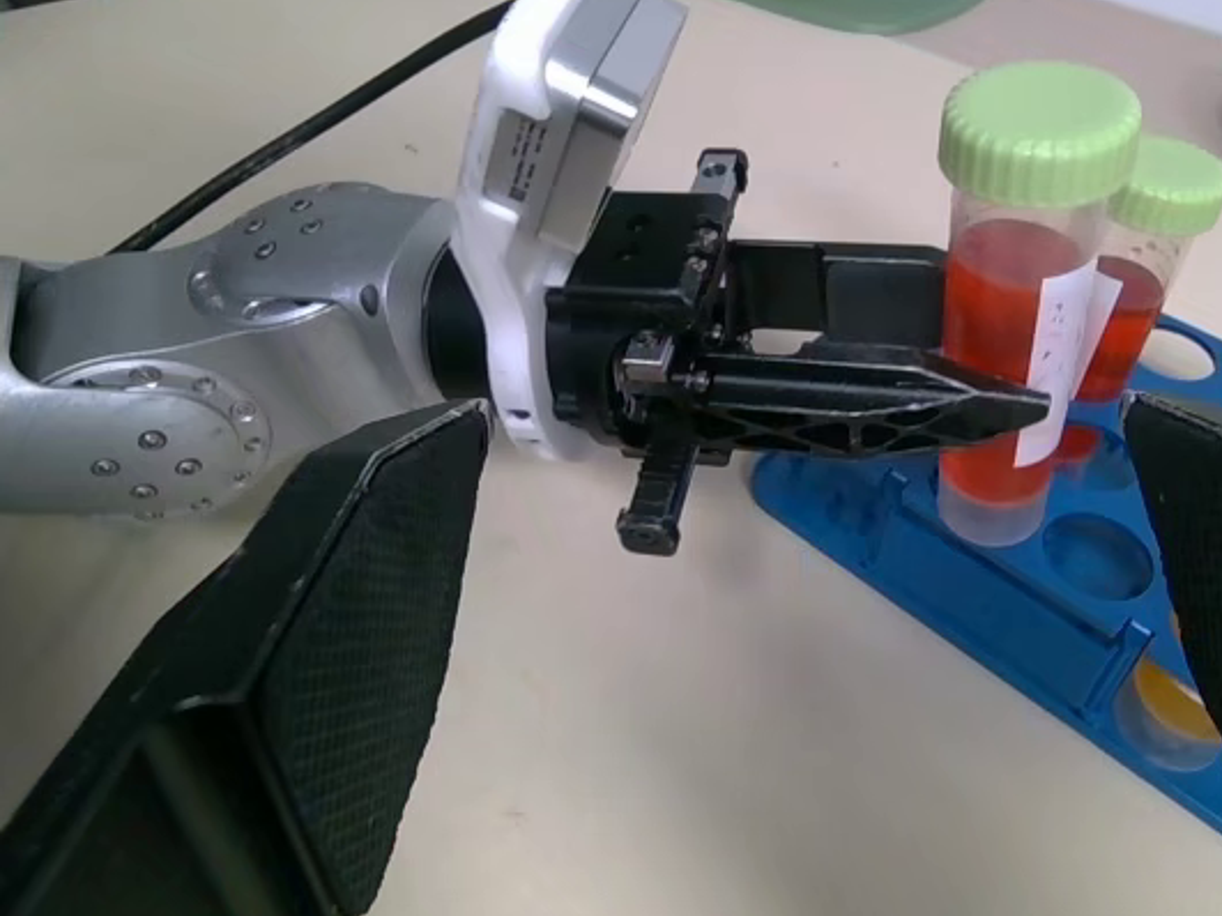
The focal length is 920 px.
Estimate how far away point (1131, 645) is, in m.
0.21
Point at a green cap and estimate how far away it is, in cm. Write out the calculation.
Position in the image: (1036, 134)
Edge pixels: (941, 126), (1136, 141)
Span in the image = √((1136 − 941)² + (141 − 126)²) = 196 px
Real span ≈ 3.4 cm
Distance from the camera = focal length × real span / span in the image = 920 × 3.4 / 196 = 16.0 cm
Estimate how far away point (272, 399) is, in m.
0.21
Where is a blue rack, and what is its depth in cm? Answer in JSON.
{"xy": [1062, 611], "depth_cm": 22.4}
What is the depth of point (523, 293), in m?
0.18
